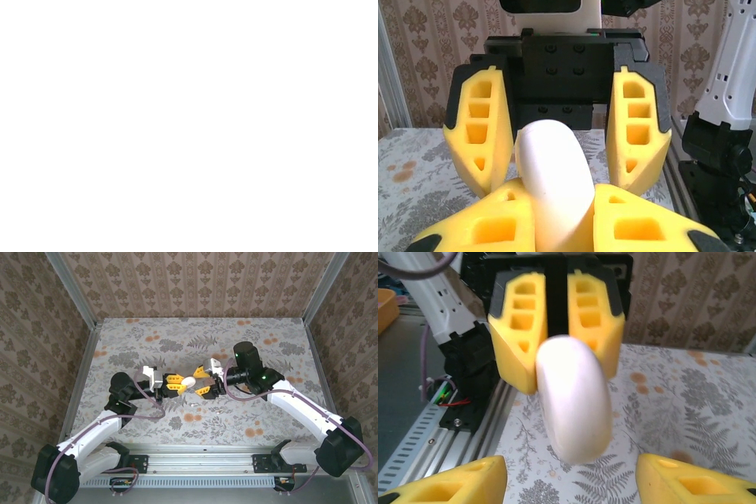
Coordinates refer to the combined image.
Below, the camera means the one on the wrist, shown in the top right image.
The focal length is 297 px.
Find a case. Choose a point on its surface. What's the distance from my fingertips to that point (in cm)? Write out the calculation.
Where the fingertips would meet: at (564, 199), depth: about 9.4 cm
Case: at (554, 197), depth: about 7.7 cm
Ahead = object depth - fingertip depth = 7.7 - 9.4 = -1.7 cm
Right of the fingertips: about -0.3 cm
Down from the fingertips: about -0.7 cm
Total distance = sqrt(ahead^2 + right^2 + down^2) = sqrt((-1.7)^2 + (-0.3)^2 + (-0.7)^2) = 1.9 cm
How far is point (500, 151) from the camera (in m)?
0.145
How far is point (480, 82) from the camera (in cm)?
15.0
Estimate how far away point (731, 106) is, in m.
0.395
